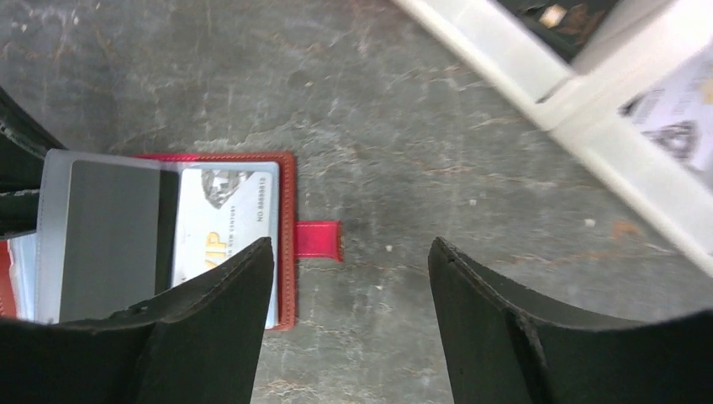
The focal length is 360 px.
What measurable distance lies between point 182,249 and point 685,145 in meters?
0.299

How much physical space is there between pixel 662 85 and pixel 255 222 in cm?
25.1

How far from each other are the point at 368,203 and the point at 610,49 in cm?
14.2

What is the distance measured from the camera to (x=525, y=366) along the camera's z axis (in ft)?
0.213

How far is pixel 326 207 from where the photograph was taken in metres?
0.217

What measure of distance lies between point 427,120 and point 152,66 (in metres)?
0.170

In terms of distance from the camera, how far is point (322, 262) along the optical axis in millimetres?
216

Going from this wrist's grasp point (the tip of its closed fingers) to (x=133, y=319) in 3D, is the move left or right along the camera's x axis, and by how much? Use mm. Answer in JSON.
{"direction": "left", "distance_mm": 41}

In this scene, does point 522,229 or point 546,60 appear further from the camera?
point 522,229

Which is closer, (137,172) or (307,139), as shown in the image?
(137,172)

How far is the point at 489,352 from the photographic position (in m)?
0.082

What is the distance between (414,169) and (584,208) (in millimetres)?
106

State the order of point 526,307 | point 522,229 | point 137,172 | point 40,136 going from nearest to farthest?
point 526,307
point 40,136
point 137,172
point 522,229

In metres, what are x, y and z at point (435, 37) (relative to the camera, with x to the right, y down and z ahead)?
(0.049, -0.101, 0.221)

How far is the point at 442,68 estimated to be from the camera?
8.67 inches

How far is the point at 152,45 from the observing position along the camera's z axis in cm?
21.9

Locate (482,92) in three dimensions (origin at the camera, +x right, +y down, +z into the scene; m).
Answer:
(0.077, -0.067, 0.220)

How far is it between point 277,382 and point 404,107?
181mm

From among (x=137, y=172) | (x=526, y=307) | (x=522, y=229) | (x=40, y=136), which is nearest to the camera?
(x=526, y=307)

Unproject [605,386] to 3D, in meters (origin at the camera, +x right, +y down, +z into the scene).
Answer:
(0.035, 0.025, 0.049)

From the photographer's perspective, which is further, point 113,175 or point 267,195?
point 267,195

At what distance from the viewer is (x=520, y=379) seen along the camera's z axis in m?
0.067

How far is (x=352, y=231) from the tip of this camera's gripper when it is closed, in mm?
68

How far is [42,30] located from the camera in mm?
219

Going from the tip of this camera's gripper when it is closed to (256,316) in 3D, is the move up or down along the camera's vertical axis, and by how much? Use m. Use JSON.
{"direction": "down", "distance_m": 0.020}

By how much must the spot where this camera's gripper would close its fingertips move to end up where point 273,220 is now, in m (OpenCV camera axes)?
(-0.045, -0.007, 0.058)

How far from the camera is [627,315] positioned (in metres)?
0.217
